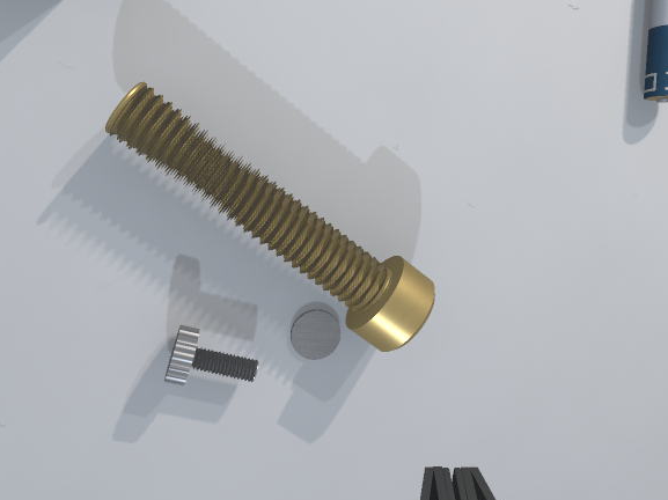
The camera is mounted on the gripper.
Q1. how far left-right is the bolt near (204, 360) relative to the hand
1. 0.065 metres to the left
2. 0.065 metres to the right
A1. 1. 0.065 metres to the left

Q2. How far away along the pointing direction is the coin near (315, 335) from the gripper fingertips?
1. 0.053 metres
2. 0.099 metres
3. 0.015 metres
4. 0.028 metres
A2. 2. 0.099 metres

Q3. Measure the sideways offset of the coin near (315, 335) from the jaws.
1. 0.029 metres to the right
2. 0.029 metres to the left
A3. 2. 0.029 metres to the left

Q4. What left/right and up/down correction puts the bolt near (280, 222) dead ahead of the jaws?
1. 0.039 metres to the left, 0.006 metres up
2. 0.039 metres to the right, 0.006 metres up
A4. 1. 0.039 metres to the left, 0.006 metres up

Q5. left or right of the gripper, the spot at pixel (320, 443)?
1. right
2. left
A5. 2. left

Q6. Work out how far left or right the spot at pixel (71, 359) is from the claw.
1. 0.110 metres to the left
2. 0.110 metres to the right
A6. 1. 0.110 metres to the left

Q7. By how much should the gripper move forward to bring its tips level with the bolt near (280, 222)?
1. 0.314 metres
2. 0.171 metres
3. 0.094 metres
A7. 3. 0.094 metres

